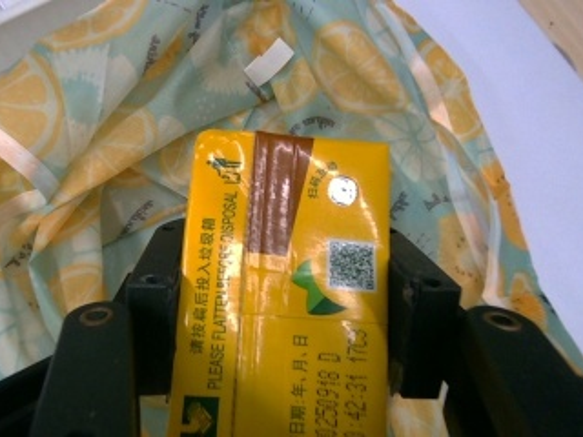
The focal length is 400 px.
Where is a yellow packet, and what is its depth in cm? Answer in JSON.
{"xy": [281, 359], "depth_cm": 7.4}
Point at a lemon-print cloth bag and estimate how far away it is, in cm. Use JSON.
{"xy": [35, 199], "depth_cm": 15.0}
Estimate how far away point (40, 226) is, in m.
0.147
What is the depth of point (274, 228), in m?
0.080
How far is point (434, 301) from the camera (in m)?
0.069
